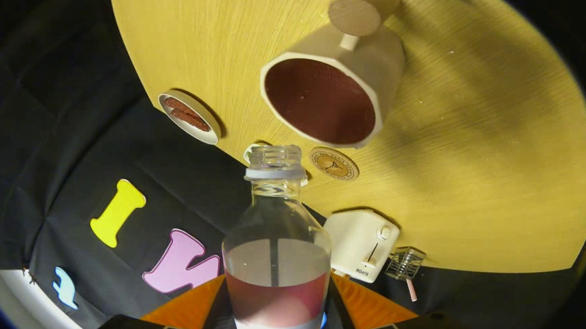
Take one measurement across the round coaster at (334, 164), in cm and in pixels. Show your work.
Real size ~ 10.9 cm
Edges: (309, 155), (359, 173)
Size in pixels = sqrt((359 - 309)**2 + (173 - 155)**2) = 53 px
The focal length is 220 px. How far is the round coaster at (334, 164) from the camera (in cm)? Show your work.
Distance from the camera = focal length * real size / size in pixels = 220 * 10.9 / 53 = 45.2 cm
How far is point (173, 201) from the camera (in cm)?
76.2
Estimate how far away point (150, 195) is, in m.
0.76
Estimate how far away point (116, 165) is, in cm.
76.3
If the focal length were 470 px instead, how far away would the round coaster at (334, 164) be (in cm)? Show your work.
Distance from the camera = focal length * real size / size in pixels = 470 * 10.9 / 53 = 96.7 cm
